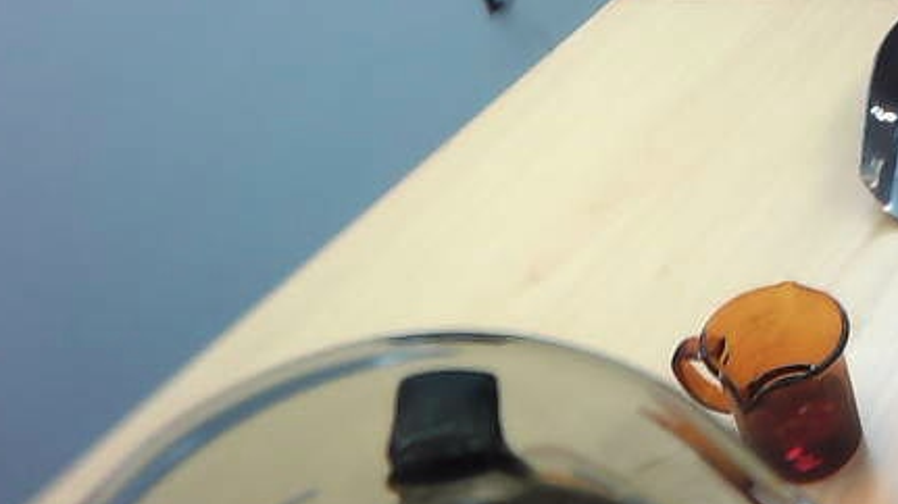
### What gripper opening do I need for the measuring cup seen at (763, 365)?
Approx. 3.1 in

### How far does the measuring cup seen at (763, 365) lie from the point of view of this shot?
Approx. 14.7 in

